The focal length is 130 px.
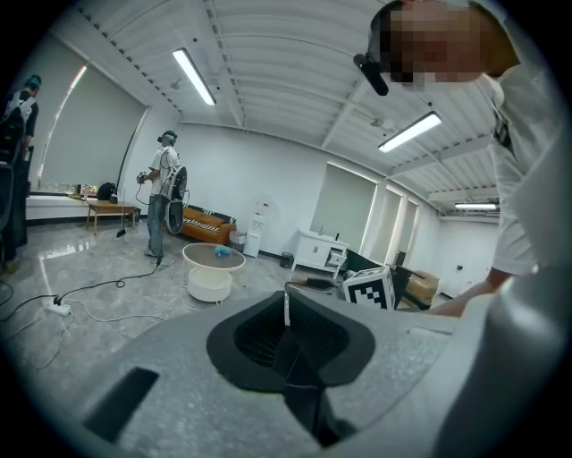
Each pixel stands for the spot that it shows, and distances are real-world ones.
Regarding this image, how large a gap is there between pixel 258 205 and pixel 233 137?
1936 mm

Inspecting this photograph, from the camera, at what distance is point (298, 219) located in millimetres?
3144

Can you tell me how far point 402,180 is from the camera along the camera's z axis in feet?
9.822

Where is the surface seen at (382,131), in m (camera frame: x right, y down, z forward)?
(1.712, -1.711, 1.809)

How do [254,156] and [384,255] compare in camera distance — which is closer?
[254,156]

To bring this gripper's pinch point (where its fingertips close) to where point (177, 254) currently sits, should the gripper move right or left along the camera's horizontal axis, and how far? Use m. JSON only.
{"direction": "left", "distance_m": 1.765}

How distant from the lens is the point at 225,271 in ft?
3.622

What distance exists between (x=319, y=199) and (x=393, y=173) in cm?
212.0

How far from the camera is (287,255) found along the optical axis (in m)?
2.742

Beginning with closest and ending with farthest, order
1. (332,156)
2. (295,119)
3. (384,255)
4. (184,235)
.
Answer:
(295,119) → (184,235) → (332,156) → (384,255)

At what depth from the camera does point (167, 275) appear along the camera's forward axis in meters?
1.226

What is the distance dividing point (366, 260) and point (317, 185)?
6.619 ft

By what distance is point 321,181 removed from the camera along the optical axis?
311.6cm

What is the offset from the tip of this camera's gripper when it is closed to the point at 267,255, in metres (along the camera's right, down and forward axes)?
(-0.474, 0.635, 3.037)

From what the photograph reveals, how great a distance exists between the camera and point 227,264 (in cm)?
119.3

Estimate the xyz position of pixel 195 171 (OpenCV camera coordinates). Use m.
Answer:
(-2.340, -1.408, 2.906)

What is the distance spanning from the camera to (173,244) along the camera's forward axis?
2.047m

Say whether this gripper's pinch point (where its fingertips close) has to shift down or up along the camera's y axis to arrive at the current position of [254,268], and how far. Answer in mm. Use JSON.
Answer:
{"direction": "down", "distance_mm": 692}

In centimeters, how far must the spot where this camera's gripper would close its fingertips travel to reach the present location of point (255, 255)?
280.3

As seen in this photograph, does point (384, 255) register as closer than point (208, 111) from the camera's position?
No

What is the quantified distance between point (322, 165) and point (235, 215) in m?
2.416

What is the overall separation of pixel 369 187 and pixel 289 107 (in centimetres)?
278.8

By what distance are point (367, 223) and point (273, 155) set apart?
9.965ft

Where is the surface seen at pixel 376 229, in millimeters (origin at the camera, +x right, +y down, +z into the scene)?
(2462, 81, 3319)

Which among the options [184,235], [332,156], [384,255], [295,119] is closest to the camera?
[295,119]

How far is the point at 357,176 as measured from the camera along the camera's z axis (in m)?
3.213
